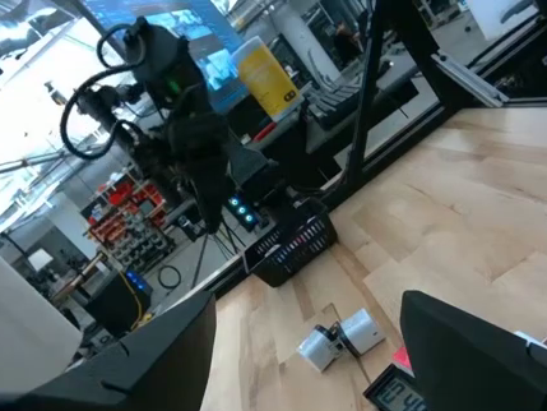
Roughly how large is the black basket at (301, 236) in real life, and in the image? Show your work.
Physical span ≈ 13.6 cm
Opposite edges: (257, 274), (327, 215)
Apparent span = √((327 - 257)² + (274 - 215)²) = 92 px
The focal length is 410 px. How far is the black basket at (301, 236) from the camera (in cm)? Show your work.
Distance = focal length × physical span / apparent span = 410 × 13.6 / 92 = 60.6 cm
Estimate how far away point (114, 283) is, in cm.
387.0
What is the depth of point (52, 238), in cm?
392.4
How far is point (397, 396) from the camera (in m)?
0.299
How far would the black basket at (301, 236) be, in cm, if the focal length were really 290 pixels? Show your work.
Distance = focal length × physical span / apparent span = 290 × 13.6 / 92 = 42.9 cm
